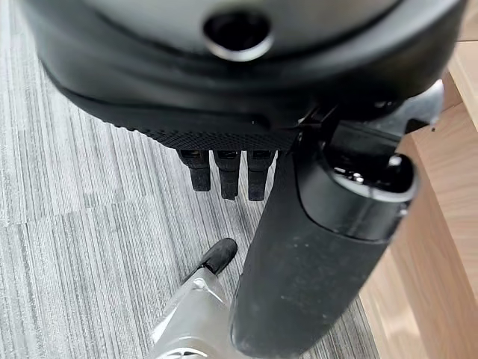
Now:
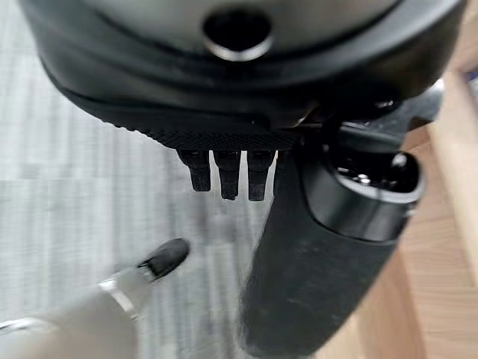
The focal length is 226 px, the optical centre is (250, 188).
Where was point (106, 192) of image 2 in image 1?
[156, 207]
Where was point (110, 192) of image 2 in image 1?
[160, 206]
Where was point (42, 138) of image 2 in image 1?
[92, 169]
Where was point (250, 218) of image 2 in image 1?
hidden
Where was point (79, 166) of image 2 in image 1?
[129, 188]
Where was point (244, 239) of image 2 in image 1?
hidden
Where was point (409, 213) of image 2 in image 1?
on the gripper
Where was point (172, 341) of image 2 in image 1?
hidden
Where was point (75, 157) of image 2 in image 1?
[124, 180]
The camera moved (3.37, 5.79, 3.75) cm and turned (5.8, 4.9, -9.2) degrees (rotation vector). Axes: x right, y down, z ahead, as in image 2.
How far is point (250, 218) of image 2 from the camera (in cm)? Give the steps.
Same point in image 1: hidden, so can't triangulate
Depth by eye ≈ 66.3 cm
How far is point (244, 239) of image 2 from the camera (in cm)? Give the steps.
Same point in image 1: hidden, so can't triangulate
Depth by eye ≈ 64.2 cm
